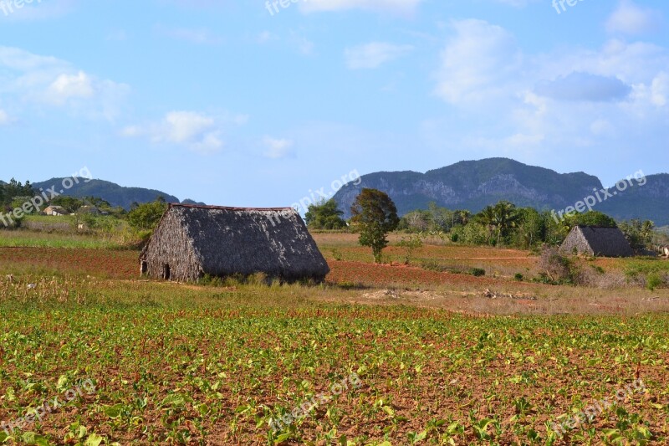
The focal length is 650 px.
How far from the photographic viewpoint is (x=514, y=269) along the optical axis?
45.8 metres

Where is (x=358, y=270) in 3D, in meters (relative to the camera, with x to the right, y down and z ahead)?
(1.49, 2.98, 40.53)

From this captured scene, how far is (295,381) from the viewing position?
10.2 m

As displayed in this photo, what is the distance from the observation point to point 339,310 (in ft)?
71.9

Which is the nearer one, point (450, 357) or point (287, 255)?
point (450, 357)

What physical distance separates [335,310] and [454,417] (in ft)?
44.4

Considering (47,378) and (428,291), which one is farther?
(428,291)

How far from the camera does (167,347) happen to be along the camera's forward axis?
13.0 m

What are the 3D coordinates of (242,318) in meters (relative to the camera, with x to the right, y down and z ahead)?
(-2.65, 2.76, 18.72)

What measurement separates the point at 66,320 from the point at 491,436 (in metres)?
12.8

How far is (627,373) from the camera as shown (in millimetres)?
11297

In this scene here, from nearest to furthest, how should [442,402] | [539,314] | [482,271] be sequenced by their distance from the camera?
[442,402] < [539,314] < [482,271]

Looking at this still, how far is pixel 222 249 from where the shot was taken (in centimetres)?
3138

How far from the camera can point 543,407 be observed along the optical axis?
9.20 meters

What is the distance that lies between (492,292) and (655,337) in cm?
1580

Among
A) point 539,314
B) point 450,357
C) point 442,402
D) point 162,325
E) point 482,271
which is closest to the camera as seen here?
point 442,402

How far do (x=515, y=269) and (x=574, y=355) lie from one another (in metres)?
34.2

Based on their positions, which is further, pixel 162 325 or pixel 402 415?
pixel 162 325

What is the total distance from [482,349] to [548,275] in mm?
29736

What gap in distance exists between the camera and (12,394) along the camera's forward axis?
9234 millimetres

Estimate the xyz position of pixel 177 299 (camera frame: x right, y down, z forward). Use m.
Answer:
(-5.75, 2.79, 23.72)

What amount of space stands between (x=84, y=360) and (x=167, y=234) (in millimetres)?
21106

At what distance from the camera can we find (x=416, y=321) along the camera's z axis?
18531mm
